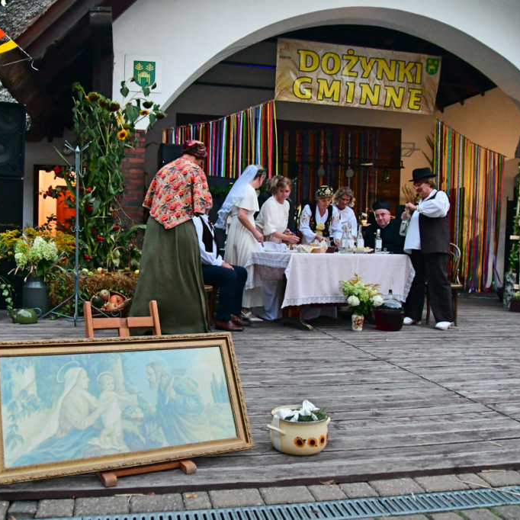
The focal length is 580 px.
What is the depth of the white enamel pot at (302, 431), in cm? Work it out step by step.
Endpoints: (266, 427), (328, 427)
True span ≈ 26.4 cm
Span in the image = 328 - 266 = 62 px
Depth = focal length × true span / span in the image = 580 × 26.4 / 62 = 247.0 cm
